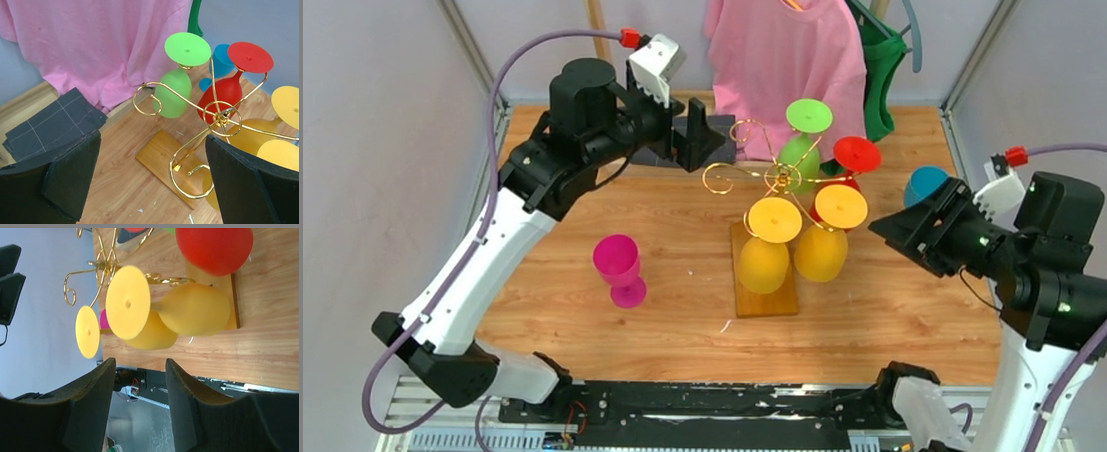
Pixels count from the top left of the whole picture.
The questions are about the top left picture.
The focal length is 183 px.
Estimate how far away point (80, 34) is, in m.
0.431
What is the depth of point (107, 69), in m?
0.565
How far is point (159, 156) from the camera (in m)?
0.532
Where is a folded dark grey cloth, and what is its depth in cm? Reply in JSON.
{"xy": [51, 123], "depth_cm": 51.9}
